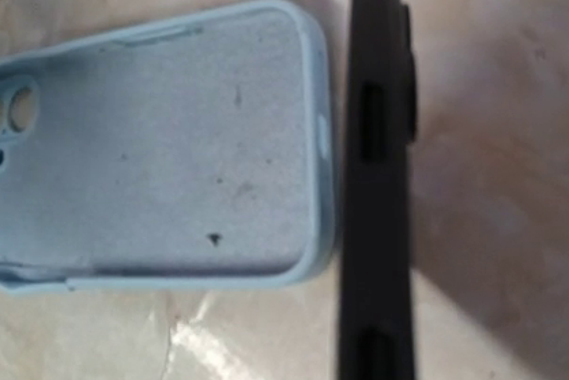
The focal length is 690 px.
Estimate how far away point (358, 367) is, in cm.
6.3
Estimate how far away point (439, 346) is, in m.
0.160
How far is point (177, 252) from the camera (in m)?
0.189
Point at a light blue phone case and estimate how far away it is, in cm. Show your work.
Position in the image: (169, 164)
Endpoints: (135, 28), (138, 286)
Size in pixels = √((138 - 135)² + (286 - 28)²) = 258 px
Actual size ≈ 7.8 cm
Distance from the camera = focal length · actual size / size in pixels = 690 · 7.8 / 258 = 20.9 cm
